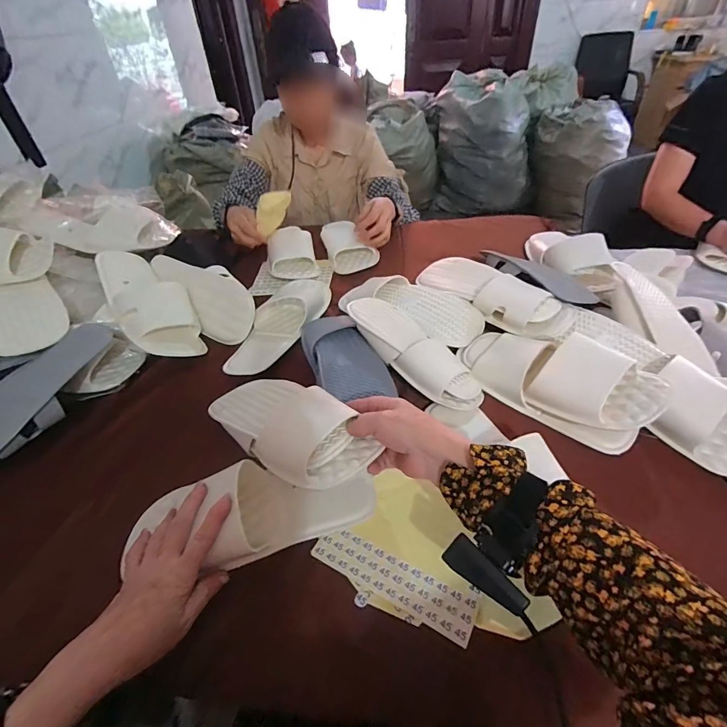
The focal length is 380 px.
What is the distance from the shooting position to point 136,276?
0.704m

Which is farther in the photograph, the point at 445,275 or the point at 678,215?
the point at 678,215

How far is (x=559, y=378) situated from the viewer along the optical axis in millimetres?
478

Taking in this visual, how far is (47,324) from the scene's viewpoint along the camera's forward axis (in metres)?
0.699

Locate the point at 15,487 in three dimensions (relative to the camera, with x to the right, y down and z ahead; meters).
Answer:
(-0.532, 0.191, 0.587)

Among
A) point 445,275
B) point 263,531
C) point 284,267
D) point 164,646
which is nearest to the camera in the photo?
point 164,646

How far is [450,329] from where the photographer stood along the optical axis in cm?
62.4

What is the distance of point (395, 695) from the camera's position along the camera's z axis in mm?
499

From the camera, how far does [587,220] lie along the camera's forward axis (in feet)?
4.856

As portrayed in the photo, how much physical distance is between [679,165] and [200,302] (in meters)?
1.373

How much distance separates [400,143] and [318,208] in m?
1.740

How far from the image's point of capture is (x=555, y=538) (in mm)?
274

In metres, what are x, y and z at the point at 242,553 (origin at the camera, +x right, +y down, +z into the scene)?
(-0.122, 0.192, 0.389)

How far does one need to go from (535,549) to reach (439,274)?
57.6cm

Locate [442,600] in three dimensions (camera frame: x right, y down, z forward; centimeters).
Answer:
(7.4, 22.5, 36.3)

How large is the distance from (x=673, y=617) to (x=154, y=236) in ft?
3.052

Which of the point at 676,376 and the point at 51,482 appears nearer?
the point at 676,376

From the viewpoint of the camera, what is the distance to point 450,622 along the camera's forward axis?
350mm

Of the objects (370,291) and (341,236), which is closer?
(370,291)

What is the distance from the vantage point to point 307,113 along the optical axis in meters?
1.024

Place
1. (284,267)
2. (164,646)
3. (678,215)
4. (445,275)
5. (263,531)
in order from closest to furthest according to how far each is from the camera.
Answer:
(164,646) → (263,531) → (445,275) → (284,267) → (678,215)

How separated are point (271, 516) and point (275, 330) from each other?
1.138 ft

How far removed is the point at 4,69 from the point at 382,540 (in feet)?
6.788
